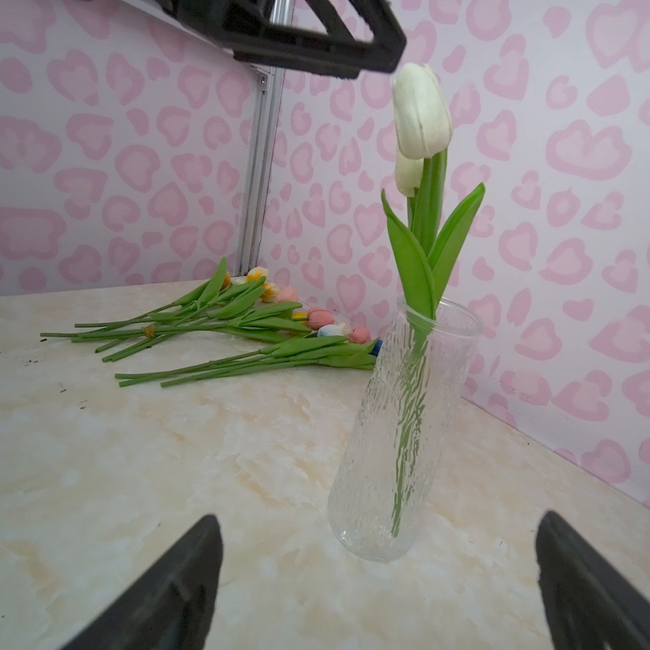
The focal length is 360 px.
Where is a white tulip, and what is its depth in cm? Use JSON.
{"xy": [421, 111], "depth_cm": 19.5}
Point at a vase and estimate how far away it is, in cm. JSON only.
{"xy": [385, 472], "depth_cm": 27.6}
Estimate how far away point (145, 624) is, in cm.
6.4
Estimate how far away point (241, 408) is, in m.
0.42
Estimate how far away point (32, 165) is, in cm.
51.9
